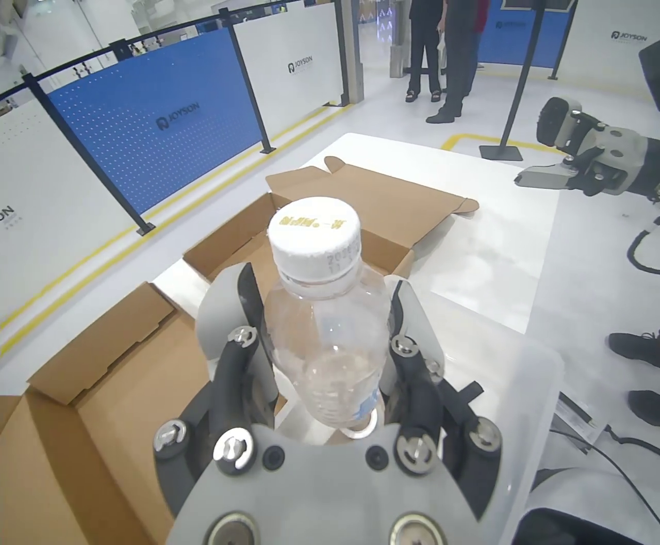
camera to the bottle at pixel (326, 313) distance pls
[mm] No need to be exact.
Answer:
Depth: 98 mm.
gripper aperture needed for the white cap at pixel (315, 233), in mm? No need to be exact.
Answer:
I'd put it at 31 mm.
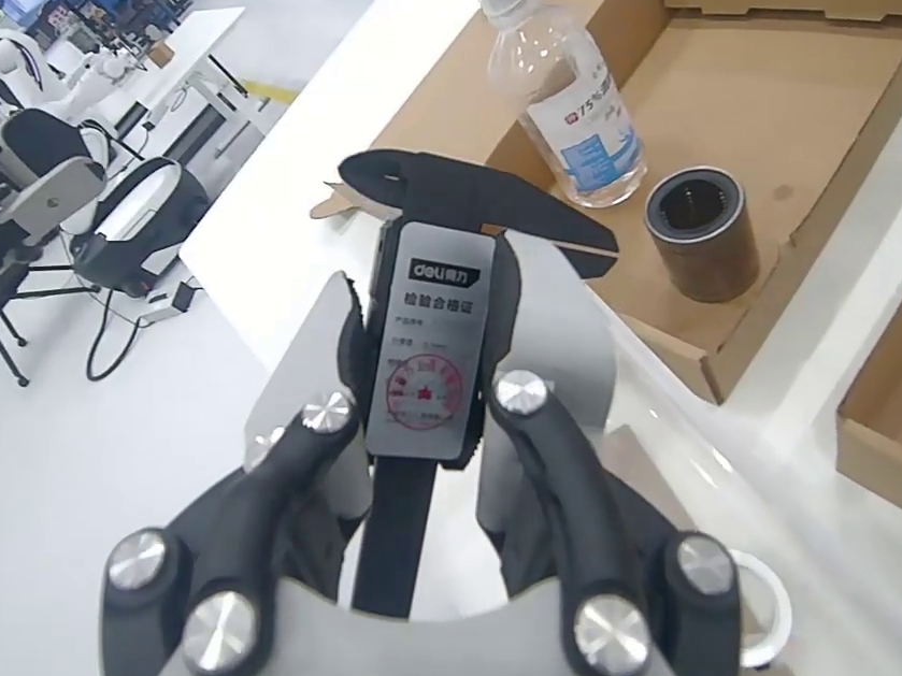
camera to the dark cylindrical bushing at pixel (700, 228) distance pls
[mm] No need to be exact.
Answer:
Depth: 268 mm.
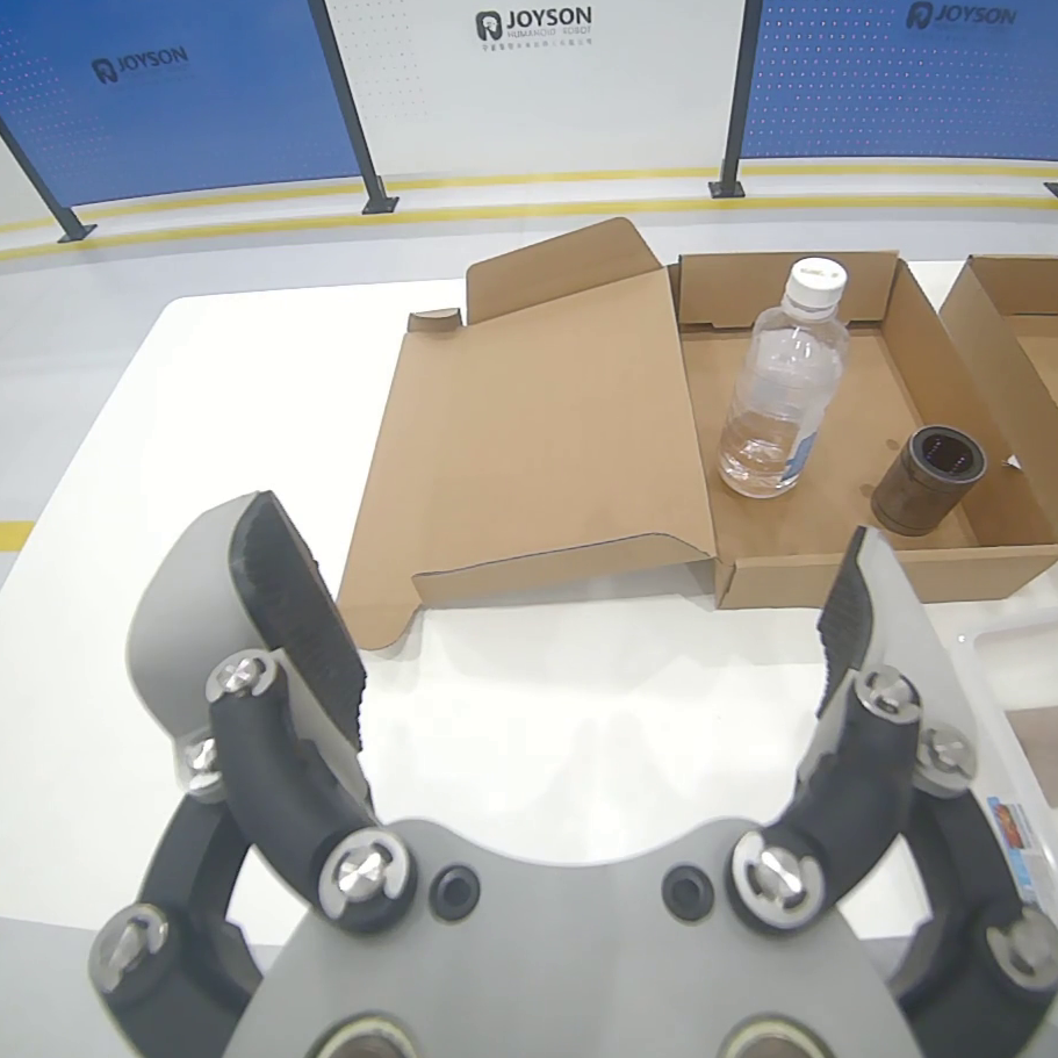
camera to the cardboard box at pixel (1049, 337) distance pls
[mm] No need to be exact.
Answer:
Depth: 525 mm.
